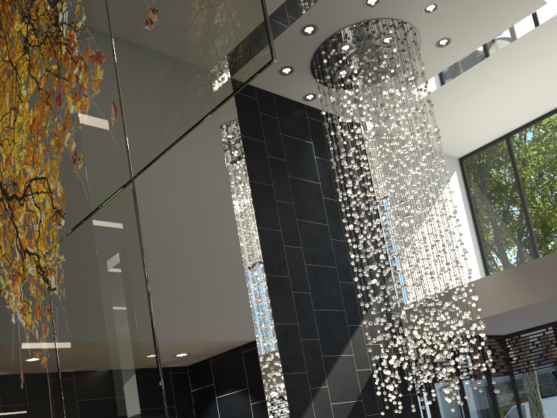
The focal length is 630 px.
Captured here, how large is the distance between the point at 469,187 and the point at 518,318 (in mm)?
3110

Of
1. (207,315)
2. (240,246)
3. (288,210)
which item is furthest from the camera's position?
(288,210)

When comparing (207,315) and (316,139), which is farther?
(316,139)

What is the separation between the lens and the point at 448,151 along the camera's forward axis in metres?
10.8

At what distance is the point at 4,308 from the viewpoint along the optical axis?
1.83 meters

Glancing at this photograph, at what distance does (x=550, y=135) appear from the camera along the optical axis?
10020 millimetres

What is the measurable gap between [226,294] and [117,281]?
5170mm

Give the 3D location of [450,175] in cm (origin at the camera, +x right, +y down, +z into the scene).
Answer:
(285, -54, 1072)

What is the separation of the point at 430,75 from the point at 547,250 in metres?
3.37

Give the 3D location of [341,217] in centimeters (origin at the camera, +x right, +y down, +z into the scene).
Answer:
(81, 12, 828)

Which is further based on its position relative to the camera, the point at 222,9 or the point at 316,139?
the point at 316,139

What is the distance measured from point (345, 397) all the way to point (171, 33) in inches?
250

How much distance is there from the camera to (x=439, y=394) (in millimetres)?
8298

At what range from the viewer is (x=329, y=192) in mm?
8300

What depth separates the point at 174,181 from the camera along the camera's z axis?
21.7ft

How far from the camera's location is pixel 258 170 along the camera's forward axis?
7.55m

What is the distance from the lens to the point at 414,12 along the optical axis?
7332 mm

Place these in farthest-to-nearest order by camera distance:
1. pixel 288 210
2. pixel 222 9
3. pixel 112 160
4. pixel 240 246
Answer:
1. pixel 288 210
2. pixel 240 246
3. pixel 112 160
4. pixel 222 9

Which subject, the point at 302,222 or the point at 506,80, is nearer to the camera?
the point at 302,222

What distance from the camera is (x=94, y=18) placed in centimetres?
155

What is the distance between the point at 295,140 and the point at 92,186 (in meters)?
6.82

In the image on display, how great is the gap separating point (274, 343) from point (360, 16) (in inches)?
141

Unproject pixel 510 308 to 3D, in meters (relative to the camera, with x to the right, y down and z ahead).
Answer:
(2.83, 1.19, 7.55)
